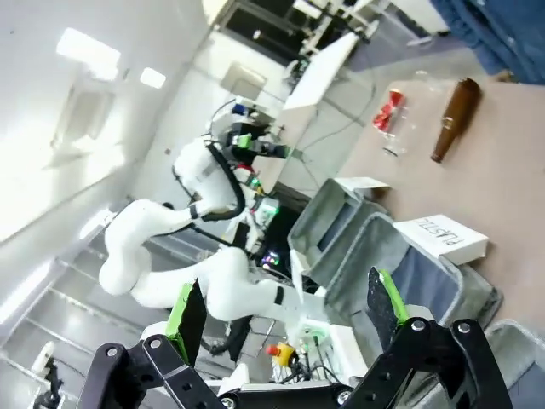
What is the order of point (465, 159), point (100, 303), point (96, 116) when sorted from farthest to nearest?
point (100, 303) > point (96, 116) > point (465, 159)

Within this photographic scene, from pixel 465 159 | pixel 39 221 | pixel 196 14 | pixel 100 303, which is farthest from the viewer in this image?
pixel 196 14

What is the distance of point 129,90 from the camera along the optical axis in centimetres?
359.3

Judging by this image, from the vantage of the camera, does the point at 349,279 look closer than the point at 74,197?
Yes

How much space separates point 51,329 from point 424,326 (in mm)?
3894

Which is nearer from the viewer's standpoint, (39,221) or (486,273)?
(486,273)

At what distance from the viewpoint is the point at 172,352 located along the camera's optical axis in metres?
0.091

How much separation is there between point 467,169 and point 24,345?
3810 millimetres

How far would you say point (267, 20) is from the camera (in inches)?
199.92

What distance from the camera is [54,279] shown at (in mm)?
3234

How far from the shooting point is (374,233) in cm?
57.2

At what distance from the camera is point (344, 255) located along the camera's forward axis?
0.652 meters

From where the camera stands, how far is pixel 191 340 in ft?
0.389

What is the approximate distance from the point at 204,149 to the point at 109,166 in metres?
3.941

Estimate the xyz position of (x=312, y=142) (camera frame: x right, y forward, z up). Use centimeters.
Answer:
(29.8, 228.8, 50.5)

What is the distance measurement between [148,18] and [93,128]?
4.888 feet

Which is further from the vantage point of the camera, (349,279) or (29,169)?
(29,169)

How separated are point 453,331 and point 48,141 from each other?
324.8 centimetres

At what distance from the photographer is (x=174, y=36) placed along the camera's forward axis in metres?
4.042

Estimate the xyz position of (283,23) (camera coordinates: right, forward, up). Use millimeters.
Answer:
(204, 5142, 3515)

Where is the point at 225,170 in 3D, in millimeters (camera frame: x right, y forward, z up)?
(-120, 782, 100)

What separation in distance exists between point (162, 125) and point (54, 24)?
3.739 m

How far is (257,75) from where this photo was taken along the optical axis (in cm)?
547.5
